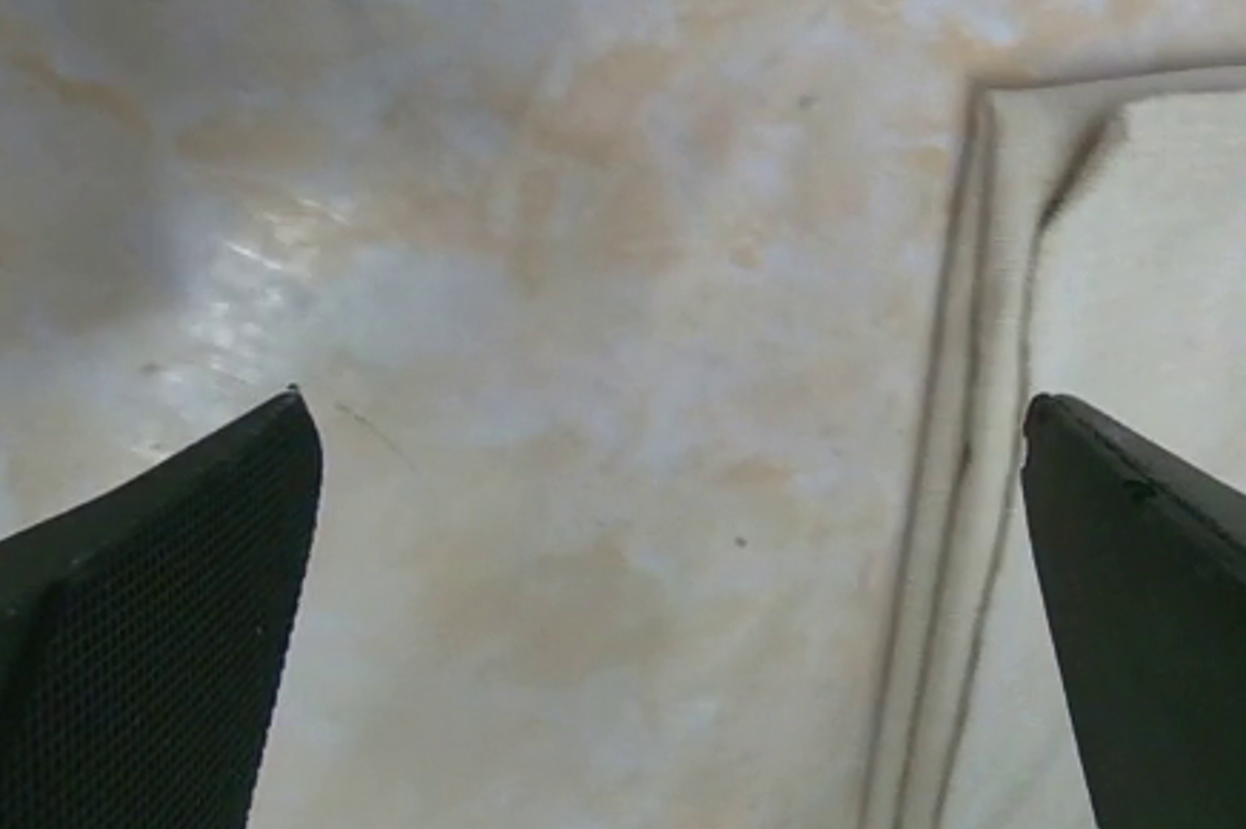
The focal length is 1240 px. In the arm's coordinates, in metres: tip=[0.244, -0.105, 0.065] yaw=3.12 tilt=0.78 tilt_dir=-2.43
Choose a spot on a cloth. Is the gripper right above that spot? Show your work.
Cloth: at (1227, 224)
Going straight down, the gripper lands at: (463, 288)
Offset right in the picture ≈ 0.210 m
Offset up in the picture ≈ -0.031 m (measured parallel to the ground, though from here the point appears above the landing spot)
Picture right, in the arm's axes = (cos(yaw), sin(yaw)) = (cos(3.12), sin(3.12)) = (-1.000, 0.022)
Picture up, in the arm's axes = (-sin(yaw), cos(yaw)) = (-0.022, -1.000)
Move = offset right × picture right + offset up × picture up = 0.210 × (-1.000, 0.022) + (-0.031) × (-0.022, -1.000) = (-0.209, 0.036) m
New position = tip + move = (0.244, -0.105) + (-0.209, 0.036) = (0.035, -0.069) m
Length of the move = √((-0.209)² + 0.036²) = 0.212 m
Lined up (within 0.02 m)? 0.212 ≥ 0.02, so no
